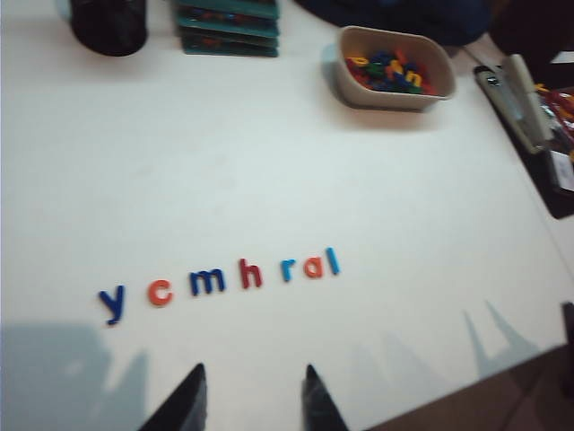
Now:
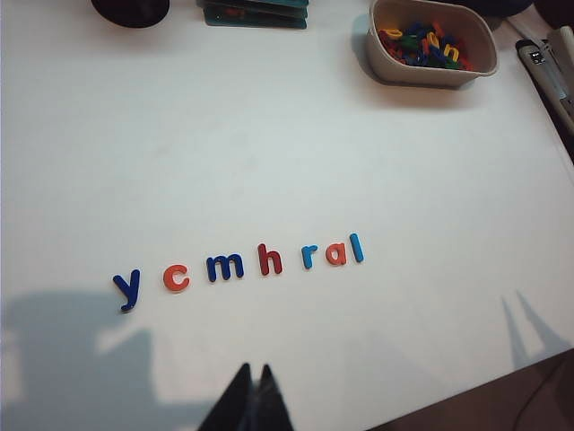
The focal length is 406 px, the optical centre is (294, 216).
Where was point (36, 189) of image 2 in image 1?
[21, 210]
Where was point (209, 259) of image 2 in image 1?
[191, 274]
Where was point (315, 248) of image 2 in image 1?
[293, 262]
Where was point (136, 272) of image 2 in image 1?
[121, 288]
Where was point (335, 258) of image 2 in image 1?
[313, 271]
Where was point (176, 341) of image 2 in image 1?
[160, 355]
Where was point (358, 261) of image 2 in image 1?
[334, 273]
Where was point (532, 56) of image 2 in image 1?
[488, 80]
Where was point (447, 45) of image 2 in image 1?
[410, 71]
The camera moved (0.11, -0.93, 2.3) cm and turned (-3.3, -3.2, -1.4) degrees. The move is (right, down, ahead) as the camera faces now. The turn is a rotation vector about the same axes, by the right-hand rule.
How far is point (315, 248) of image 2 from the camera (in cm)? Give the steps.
Same point in image 1: (293, 262)
Lens distortion: small
With the camera's turn undone = (293, 262) rotated by (3.3, 3.2, 1.4) degrees = (315, 239)
Parallax in y = 239 - 248 = -9 px, too small to triangulate
Estimated depth ~ 43.1 cm
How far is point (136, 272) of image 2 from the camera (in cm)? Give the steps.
Same point in image 1: (121, 288)
Lens distortion: small
With the camera's turn undone = (121, 288) rotated by (3.3, 3.2, 1.4) degrees = (147, 259)
Parallax in y = 259 - 272 = -13 px
Pixels from centre = 259 - 216 = 43 px
Depth = (focal length * move down - pixels from centre * move ahead) / parallax = (406 * (-0.93) - 43 * 2.3) / (-13) = (-377.58 - 98.9) / (-13) = -476.48 / (-13) = 36.7 cm
